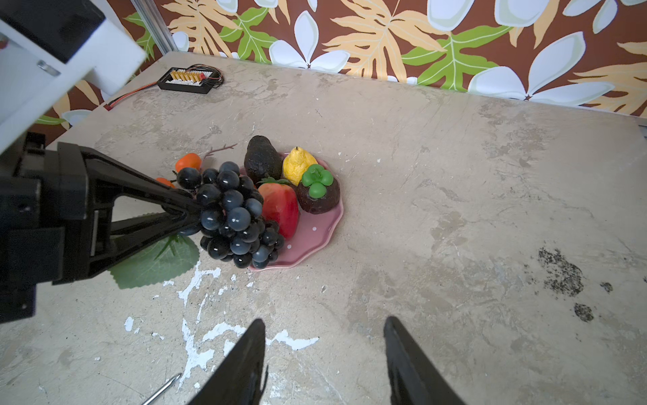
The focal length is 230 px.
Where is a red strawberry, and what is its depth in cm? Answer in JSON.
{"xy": [280, 207], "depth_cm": 30.0}
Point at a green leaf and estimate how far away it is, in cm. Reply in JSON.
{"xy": [154, 259], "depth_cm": 16.5}
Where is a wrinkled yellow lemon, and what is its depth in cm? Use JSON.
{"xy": [297, 163], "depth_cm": 33.5}
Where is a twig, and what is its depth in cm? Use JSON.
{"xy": [224, 148], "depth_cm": 44.9}
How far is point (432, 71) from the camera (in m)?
0.506
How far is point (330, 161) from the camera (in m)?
0.409
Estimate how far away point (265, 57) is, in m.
0.638
